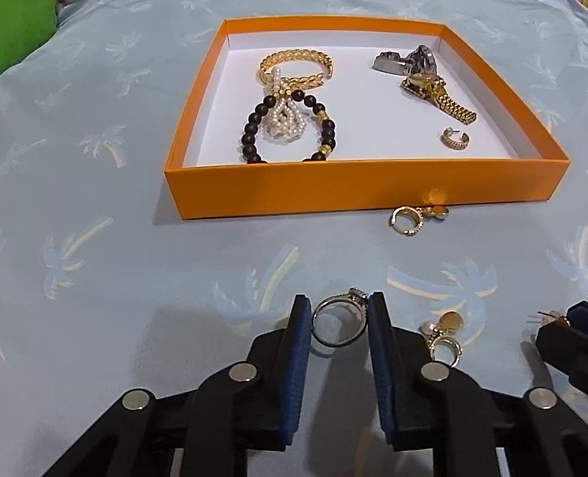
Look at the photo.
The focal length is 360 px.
Question: Looking at this photo, what's the depth of the rounded blue cloth at [47, 253] in centimeters? No need to be exact. Don't use digits.
Answer: sixteen centimetres

Question: Looking at this photo, what's the depth of the spot at pixel [306, 96] in centimeters? No need to be exact. Don't use digits.
Answer: twenty-one centimetres

Question: Looking at this photo, what's the depth of the gold watch at [434, 93] in centimeters? No need to be exact. Don't use digits.
Answer: twenty-two centimetres

Question: Looking at this photo, what's the depth of the orange tray at [367, 186] in centimeters? No need to be exact. Don't use digits.
Answer: sixteen centimetres

Question: Looking at this photo, what's the depth of the spot at pixel [382, 275] in centimeters? No need to be exact. Don't use digits.
Answer: fifteen centimetres

